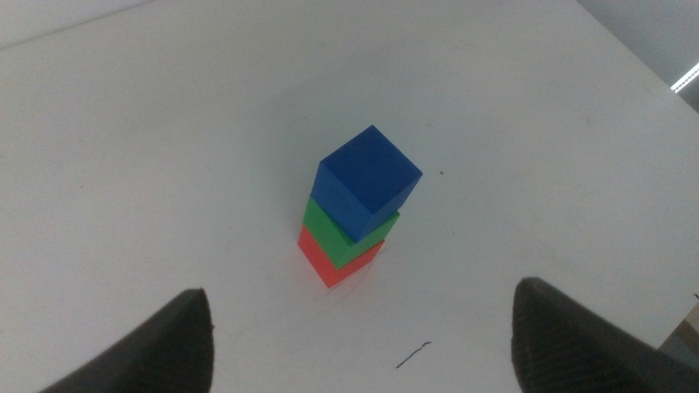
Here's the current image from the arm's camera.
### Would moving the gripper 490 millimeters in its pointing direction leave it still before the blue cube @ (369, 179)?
no

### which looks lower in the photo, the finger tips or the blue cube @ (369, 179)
the finger tips

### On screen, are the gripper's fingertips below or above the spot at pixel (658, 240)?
below

